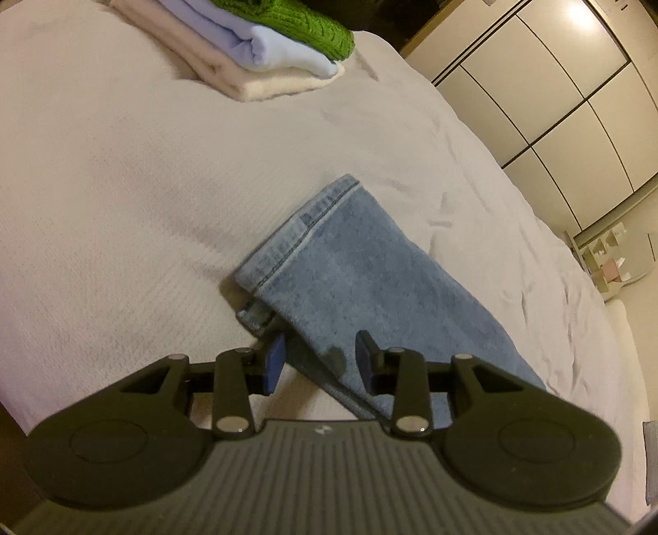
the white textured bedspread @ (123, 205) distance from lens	13 cm
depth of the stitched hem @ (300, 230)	20 cm
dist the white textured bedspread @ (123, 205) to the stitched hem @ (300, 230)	11 cm
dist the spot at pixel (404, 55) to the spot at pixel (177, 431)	229 cm
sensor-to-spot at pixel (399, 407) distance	7 cm
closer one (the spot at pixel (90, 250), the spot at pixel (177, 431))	the spot at pixel (177, 431)
